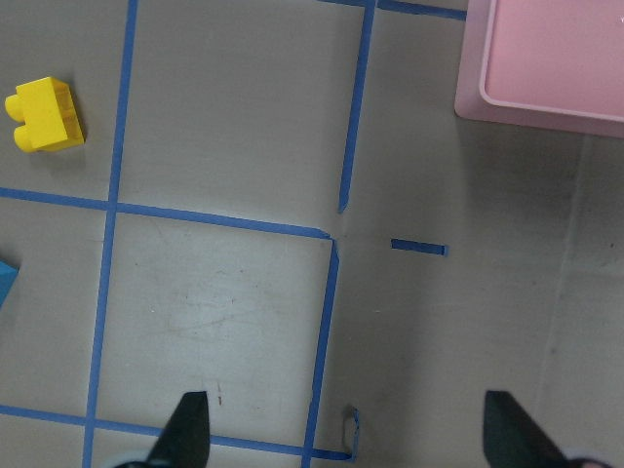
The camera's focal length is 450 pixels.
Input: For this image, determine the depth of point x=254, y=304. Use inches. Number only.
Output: 19.1
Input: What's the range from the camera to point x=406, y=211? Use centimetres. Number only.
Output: 47.5
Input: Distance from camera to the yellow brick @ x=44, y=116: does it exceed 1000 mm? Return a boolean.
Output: false
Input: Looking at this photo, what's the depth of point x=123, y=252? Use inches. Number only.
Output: 19.0
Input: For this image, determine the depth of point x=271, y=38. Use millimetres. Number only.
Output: 464
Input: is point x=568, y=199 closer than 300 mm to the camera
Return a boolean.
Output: false
